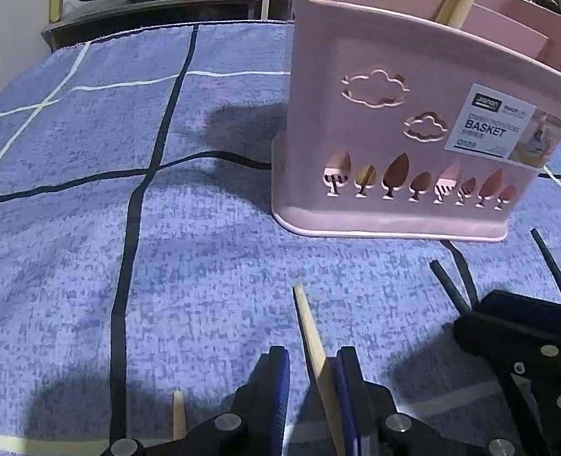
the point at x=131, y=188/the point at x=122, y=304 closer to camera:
point at x=122, y=304
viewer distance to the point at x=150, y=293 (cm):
13.6
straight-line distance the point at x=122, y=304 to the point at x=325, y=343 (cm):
8.7
